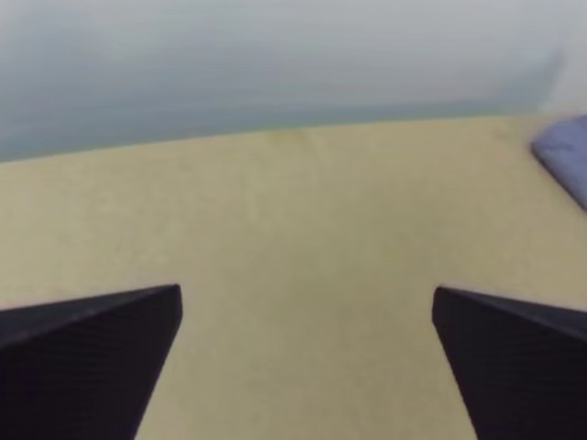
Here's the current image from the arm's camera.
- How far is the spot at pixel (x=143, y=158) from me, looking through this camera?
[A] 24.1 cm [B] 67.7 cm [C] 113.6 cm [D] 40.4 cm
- D
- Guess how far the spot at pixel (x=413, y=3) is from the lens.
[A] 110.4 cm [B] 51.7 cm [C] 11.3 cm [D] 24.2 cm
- B
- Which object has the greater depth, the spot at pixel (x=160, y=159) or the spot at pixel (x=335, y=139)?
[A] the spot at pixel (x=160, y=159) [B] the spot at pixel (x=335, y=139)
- B
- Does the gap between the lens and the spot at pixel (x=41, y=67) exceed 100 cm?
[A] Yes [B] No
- B
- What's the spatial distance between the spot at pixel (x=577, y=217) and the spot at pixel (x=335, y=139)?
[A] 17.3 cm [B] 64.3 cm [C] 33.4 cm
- C
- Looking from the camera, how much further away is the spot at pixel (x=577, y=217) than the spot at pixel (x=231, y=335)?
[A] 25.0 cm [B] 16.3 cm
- B
